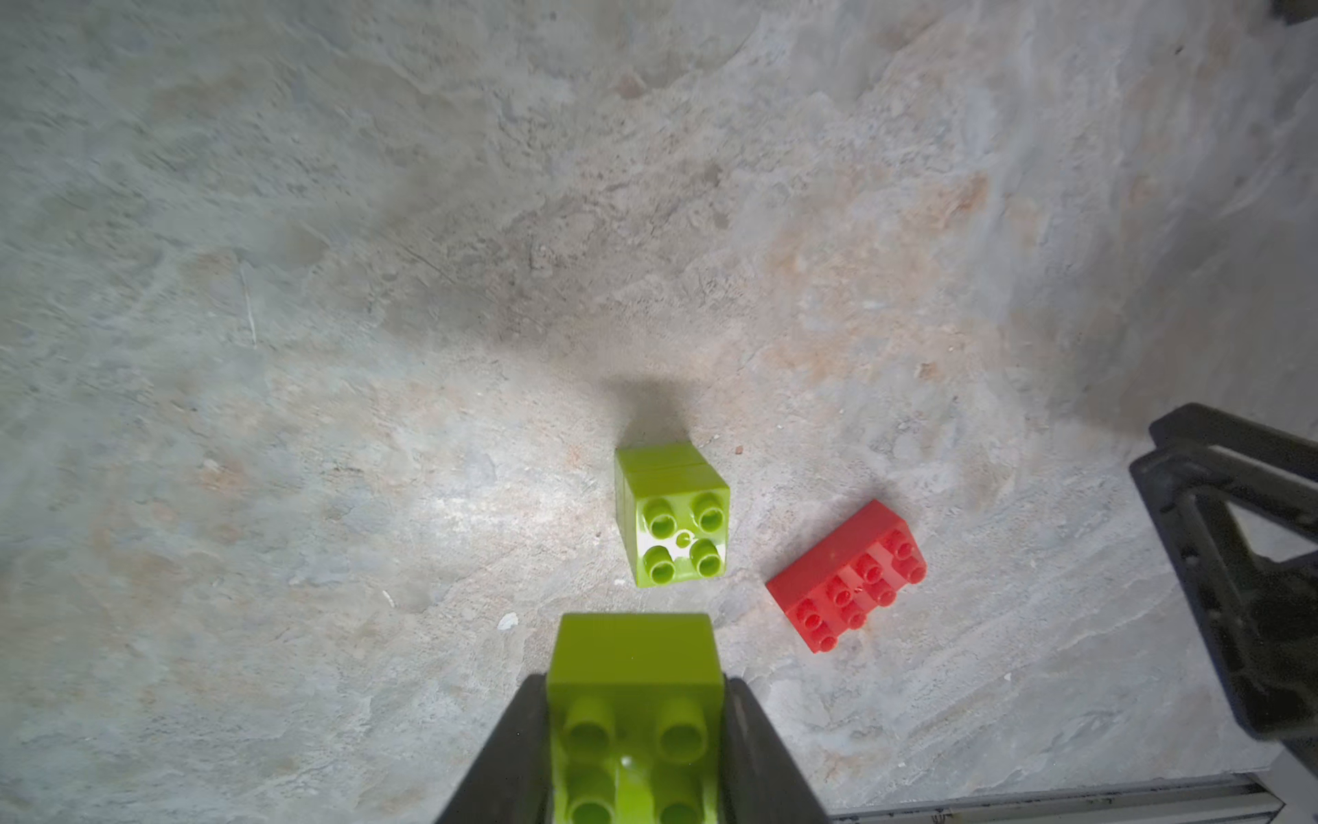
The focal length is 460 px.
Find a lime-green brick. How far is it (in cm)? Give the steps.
Pixel: (633, 684)
Edge pixels: (550, 718), (721, 718)
Size in the image = 721 - 550 = 171 px
Real size ~ 2.9 cm
Distance from the camera = focal length * real size / size in the image = 460 * 2.9 / 171 = 7.8 cm
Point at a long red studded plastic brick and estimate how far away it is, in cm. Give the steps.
Pixel: (848, 576)
Edge pixels: (791, 622), (909, 531)
Size in the image = sqrt((909 - 791)**2 + (622 - 531)**2) = 149 px
Real size ~ 6.1 cm
Distance from the camera = focal length * real size / size in the image = 460 * 6.1 / 149 = 18.8 cm
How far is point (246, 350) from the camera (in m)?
0.138
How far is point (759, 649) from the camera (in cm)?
22.7
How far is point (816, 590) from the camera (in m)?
0.195
